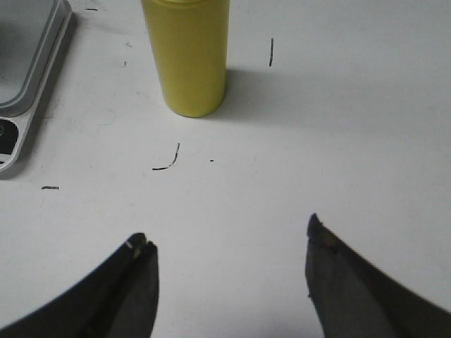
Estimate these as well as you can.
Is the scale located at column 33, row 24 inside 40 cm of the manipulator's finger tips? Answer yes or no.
yes
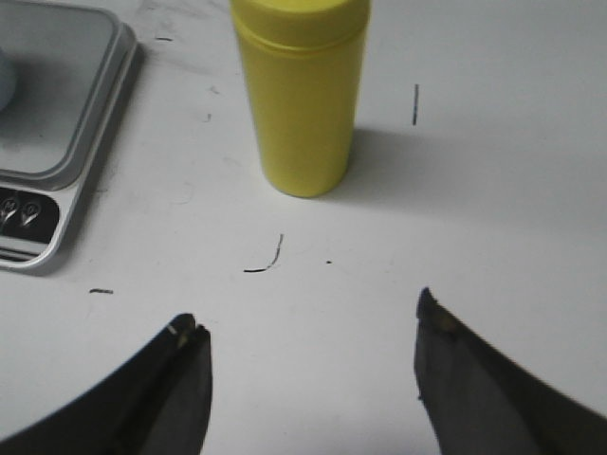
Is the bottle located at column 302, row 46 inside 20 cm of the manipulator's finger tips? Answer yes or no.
yes
